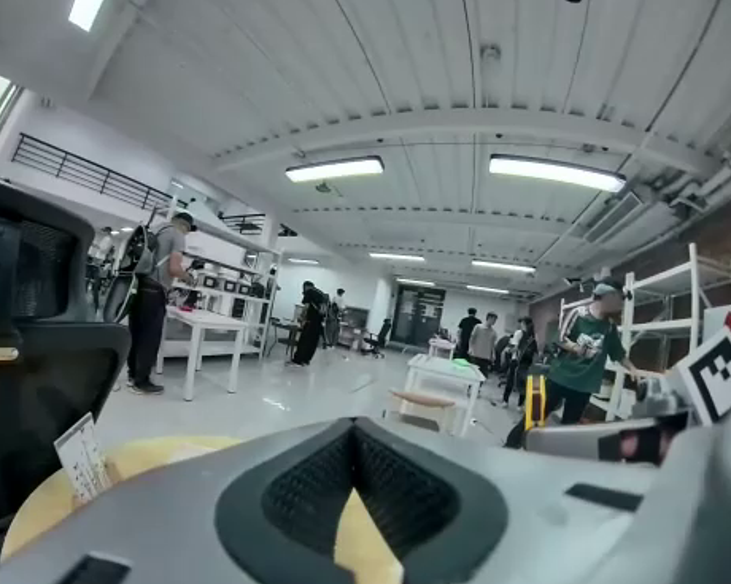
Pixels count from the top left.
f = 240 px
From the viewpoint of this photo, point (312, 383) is 300 cm away.
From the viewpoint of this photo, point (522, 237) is 370 cm away.
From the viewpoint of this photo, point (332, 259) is 474 cm away.
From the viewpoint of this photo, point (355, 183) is 327 cm away.
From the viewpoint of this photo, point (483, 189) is 283 cm away.
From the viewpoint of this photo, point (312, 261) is 480 cm away.
